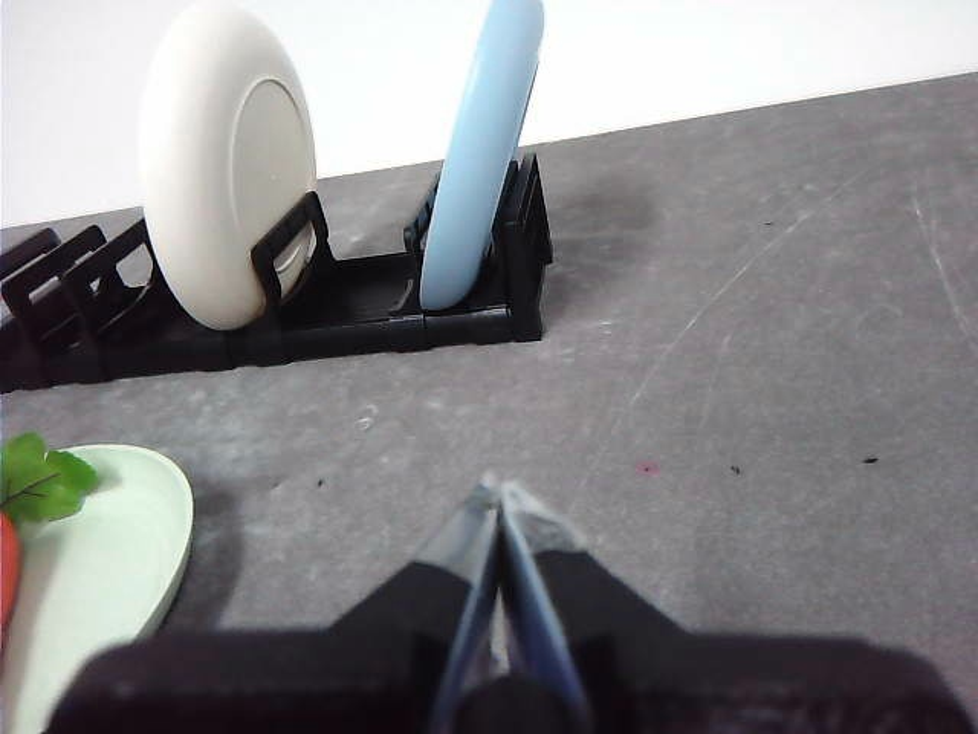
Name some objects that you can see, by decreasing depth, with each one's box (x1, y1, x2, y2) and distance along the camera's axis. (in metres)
- black dish rack: [0, 154, 553, 393]; 0.461 m
- white plate: [139, 2, 316, 329]; 0.365 m
- red vegetable with leaves: [0, 433, 98, 628]; 0.342 m
- white plate: [420, 0, 544, 309]; 0.323 m
- white plate: [2, 445, 193, 734]; 0.312 m

